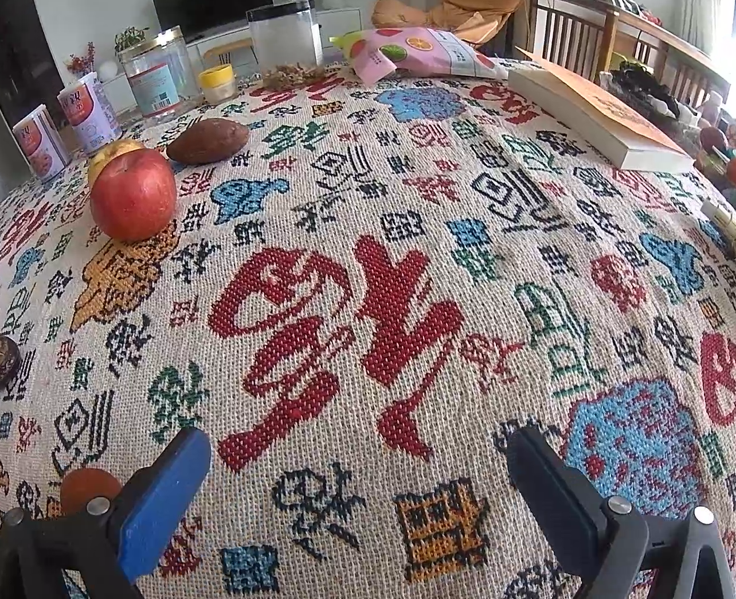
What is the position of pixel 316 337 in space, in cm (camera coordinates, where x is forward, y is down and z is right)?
(15.8, 1.7, -2.3)

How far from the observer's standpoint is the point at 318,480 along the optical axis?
0.390 ft

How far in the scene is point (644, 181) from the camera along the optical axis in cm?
23.3

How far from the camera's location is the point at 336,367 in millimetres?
147

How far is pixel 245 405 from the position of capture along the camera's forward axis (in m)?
0.139

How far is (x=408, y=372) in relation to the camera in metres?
0.145

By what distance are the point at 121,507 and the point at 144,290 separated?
6.31 inches

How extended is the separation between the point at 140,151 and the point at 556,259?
0.277 meters

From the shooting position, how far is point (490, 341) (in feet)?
0.496

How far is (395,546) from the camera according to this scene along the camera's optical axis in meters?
0.102

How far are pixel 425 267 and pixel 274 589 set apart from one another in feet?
0.530

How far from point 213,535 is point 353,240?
16.0cm

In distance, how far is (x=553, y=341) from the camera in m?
0.147

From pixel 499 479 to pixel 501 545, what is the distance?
0.026m

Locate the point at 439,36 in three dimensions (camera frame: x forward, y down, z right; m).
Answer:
(0.358, -0.343, 0.095)

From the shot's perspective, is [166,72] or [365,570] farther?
[166,72]

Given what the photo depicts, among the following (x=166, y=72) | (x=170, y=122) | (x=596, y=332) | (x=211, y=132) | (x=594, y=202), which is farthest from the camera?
(x=170, y=122)

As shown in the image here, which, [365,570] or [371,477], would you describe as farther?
[371,477]

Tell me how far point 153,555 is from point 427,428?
0.105 m

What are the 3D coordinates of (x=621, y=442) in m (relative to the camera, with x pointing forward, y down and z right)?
(0.114, 0.058, 0.110)

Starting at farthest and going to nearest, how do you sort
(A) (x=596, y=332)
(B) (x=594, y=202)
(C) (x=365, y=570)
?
1. (B) (x=594, y=202)
2. (A) (x=596, y=332)
3. (C) (x=365, y=570)

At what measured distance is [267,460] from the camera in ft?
0.407

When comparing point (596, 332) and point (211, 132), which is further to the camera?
point (211, 132)
